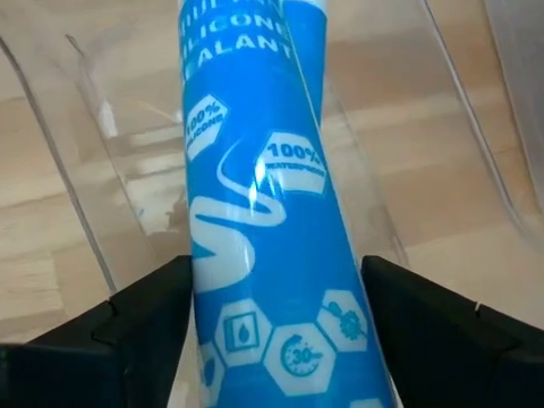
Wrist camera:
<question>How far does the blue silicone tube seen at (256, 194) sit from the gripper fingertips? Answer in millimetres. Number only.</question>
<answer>26</answer>
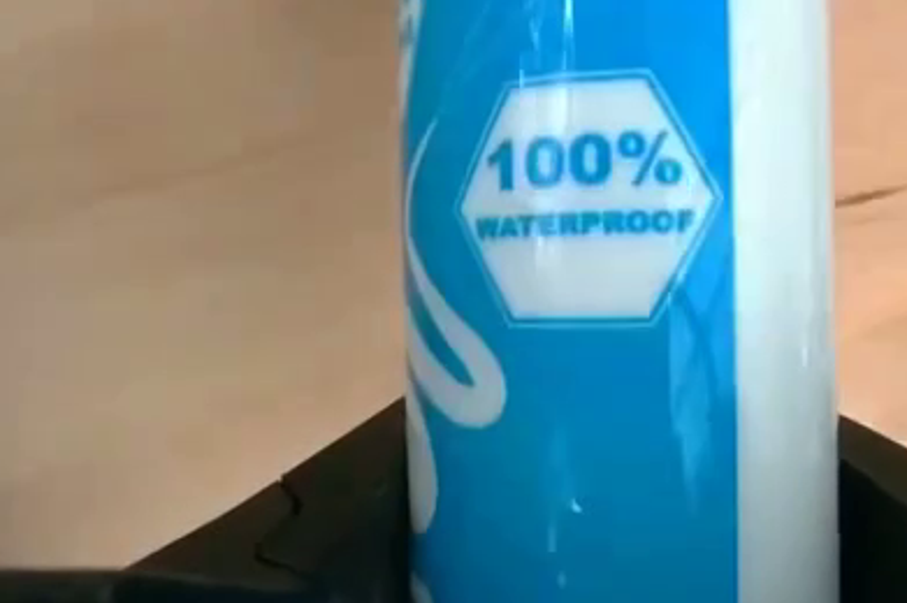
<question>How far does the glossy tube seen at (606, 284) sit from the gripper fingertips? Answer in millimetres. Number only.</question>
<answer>50</answer>
